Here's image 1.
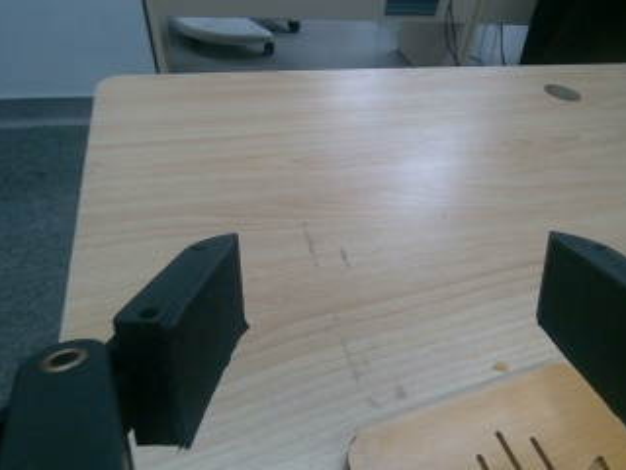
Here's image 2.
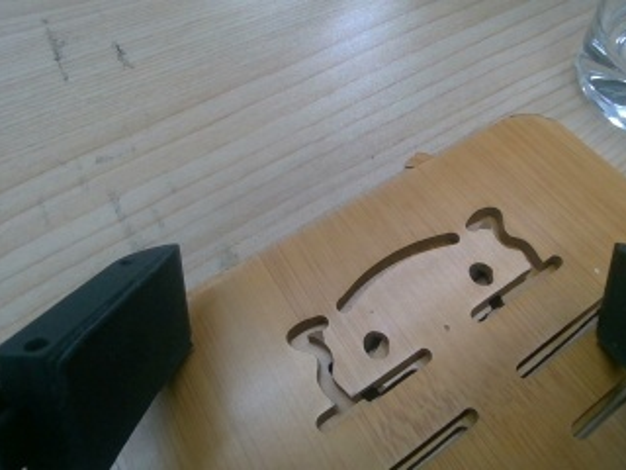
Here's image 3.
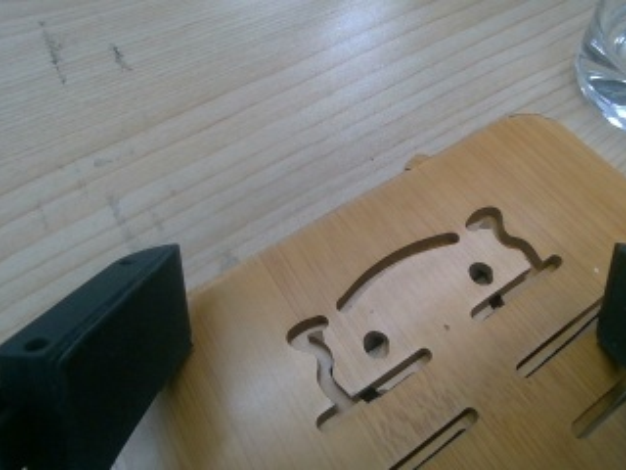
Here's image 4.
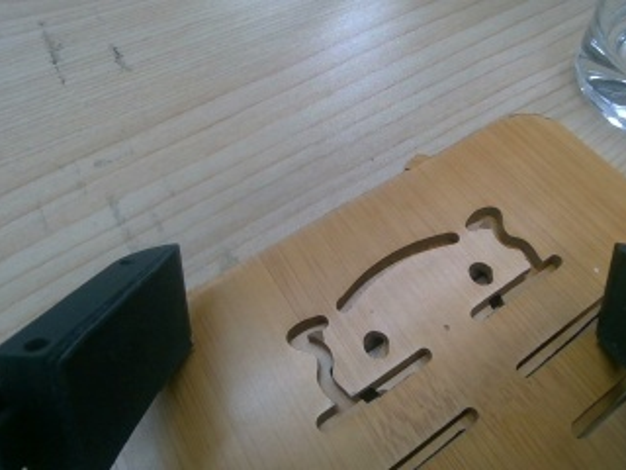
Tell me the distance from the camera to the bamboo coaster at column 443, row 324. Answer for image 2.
3.6 inches
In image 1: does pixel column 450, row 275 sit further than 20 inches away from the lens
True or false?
False
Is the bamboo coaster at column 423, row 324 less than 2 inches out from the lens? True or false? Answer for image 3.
False
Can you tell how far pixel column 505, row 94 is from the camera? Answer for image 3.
5.6 inches
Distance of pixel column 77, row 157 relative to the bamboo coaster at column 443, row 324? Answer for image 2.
4.8 inches
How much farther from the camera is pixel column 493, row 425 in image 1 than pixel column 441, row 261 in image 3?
3.9 inches
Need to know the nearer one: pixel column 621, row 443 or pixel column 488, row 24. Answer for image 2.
Pixel column 621, row 443
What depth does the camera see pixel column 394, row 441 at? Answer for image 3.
3.4 inches
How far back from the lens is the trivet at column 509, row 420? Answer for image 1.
8.1 inches
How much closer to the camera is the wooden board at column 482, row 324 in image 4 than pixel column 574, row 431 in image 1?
4.2 inches
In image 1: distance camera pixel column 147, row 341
2.6 inches
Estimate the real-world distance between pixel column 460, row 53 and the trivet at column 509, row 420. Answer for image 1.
70.1 inches
